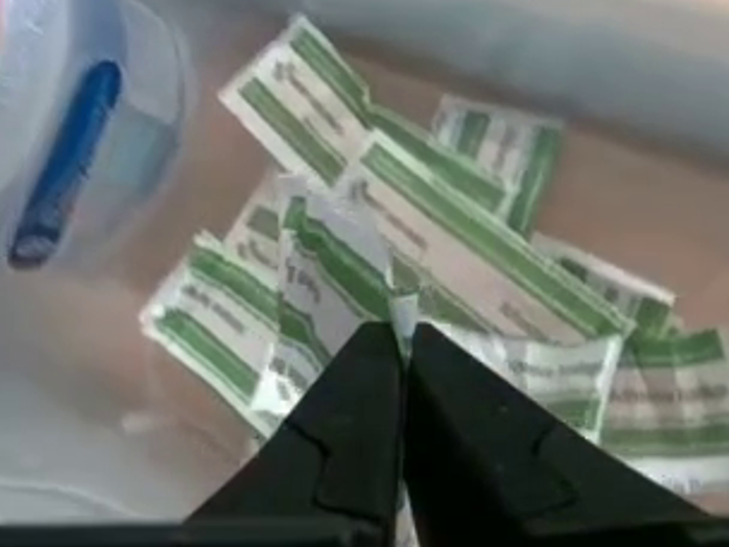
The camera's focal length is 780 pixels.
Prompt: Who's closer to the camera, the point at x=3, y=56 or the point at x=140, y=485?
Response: point at x=3, y=56

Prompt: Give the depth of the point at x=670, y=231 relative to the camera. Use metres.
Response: 0.191

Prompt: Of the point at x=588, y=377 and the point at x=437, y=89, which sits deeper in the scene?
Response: point at x=437, y=89

